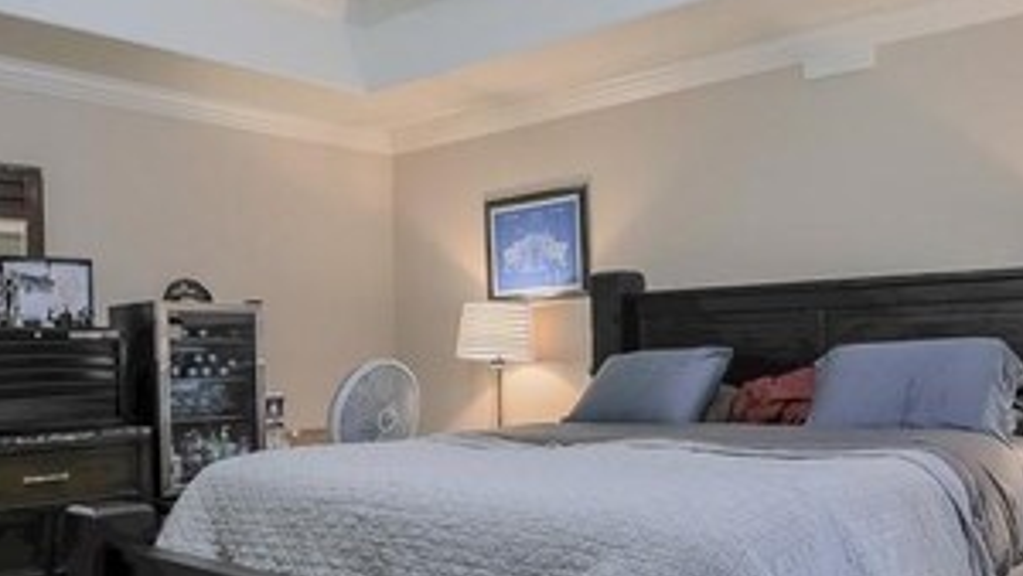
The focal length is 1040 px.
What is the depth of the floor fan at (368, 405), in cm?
373.0
